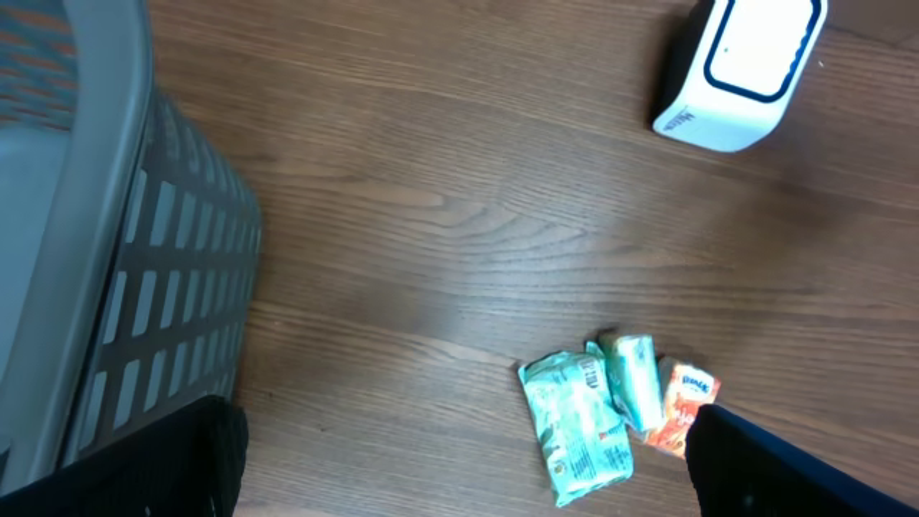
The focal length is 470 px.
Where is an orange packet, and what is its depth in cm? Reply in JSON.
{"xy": [691, 387], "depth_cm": 39.5}
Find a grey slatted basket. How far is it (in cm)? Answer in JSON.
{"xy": [151, 198], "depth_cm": 17.2}
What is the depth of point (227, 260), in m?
0.290
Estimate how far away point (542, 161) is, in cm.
41.9
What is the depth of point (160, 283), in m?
0.190
